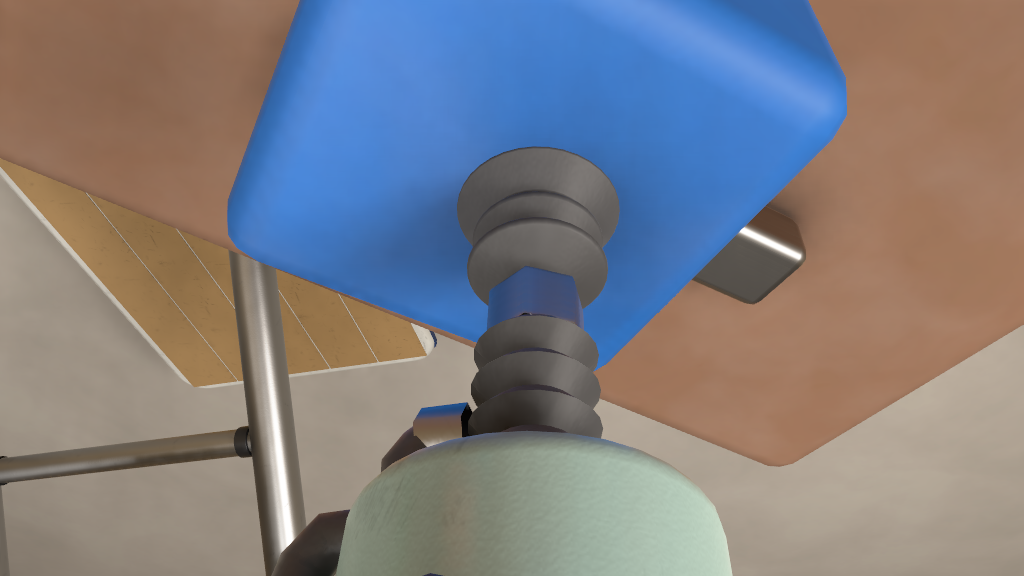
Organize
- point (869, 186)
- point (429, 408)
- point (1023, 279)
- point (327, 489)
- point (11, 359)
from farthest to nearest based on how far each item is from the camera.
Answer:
point (327, 489), point (11, 359), point (1023, 279), point (869, 186), point (429, 408)

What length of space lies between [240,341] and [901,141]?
0.793m

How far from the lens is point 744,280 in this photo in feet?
1.061

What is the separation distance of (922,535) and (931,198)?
7.182ft

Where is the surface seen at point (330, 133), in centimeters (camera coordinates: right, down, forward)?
(-2.6, -2.2, 11.4)

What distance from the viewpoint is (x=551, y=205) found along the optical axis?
0.111m

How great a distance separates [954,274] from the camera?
35.3 centimetres

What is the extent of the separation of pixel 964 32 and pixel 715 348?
0.178 meters

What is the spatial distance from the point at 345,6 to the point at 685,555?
2.98 inches

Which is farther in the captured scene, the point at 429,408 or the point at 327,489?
the point at 327,489

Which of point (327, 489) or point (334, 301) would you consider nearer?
point (334, 301)

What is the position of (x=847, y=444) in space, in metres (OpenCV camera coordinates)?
(0.783, 0.365, 1.865)

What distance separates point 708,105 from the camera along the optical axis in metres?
0.108

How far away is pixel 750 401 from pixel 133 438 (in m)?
1.881

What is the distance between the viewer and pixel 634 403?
0.430 metres

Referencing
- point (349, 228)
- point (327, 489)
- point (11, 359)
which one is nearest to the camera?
point (349, 228)

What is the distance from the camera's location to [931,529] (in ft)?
7.026

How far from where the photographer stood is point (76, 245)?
1.284 meters

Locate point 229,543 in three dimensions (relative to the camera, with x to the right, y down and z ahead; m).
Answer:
(-0.829, 0.750, 2.348)

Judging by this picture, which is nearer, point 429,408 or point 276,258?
point 429,408

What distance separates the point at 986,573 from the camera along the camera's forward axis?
2.317m

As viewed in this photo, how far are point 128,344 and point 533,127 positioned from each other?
5.843 ft

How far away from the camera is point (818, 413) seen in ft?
1.414
